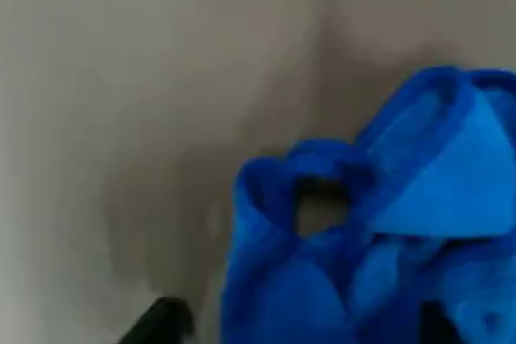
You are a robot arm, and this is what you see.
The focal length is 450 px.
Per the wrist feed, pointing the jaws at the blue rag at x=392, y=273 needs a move up.
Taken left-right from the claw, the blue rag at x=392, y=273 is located 1.1 inches right.
